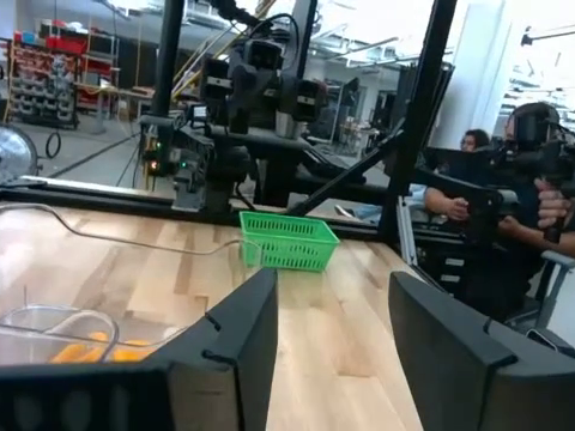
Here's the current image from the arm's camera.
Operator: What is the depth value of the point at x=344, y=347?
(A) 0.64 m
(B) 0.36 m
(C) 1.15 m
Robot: B
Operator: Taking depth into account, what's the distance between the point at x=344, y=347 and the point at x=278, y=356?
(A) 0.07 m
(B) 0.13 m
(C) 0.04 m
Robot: A
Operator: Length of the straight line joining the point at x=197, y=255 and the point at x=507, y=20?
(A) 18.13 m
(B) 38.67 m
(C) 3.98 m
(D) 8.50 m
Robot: C
